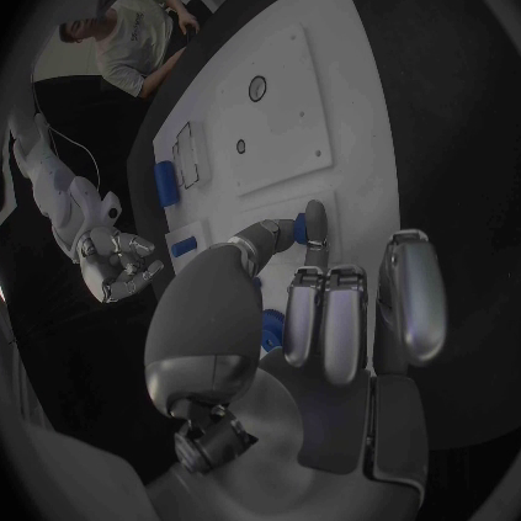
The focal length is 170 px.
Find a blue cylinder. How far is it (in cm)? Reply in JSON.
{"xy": [165, 177], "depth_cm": 22.5}
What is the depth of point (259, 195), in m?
0.17
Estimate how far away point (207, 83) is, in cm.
16.7
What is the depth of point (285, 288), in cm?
19.2
